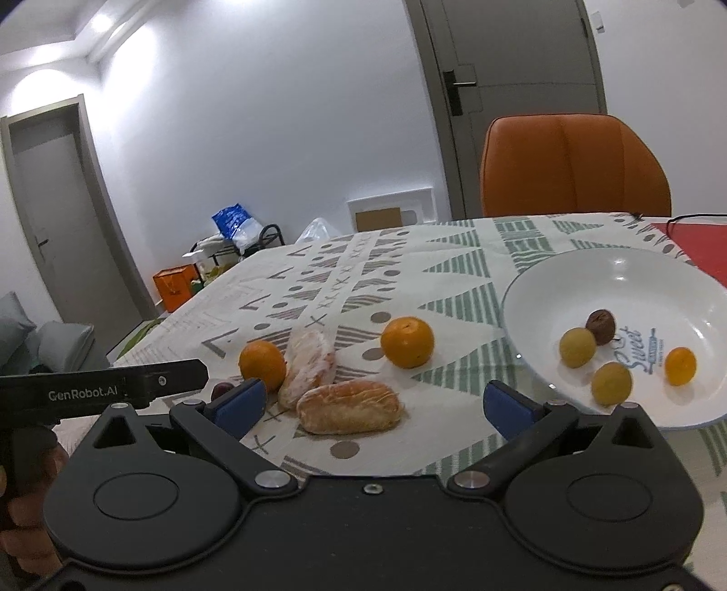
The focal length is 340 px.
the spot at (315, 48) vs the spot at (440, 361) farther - the spot at (315, 48)
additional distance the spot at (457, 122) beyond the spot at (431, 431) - 125cm
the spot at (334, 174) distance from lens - 173cm
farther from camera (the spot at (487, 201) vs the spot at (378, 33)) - the spot at (378, 33)
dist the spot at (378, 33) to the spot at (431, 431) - 176cm
